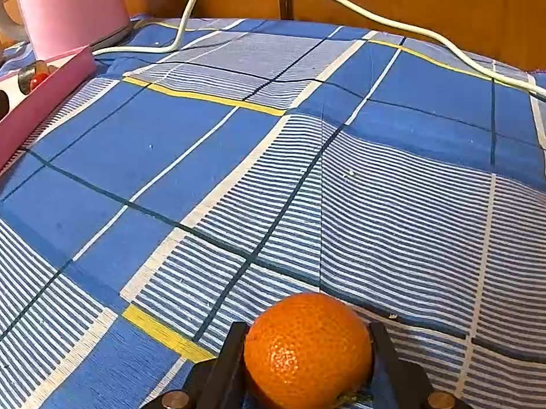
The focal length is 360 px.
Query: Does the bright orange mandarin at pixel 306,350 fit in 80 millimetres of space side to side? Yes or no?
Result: Yes.
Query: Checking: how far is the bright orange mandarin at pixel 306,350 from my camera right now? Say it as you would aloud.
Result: Ninety millimetres.
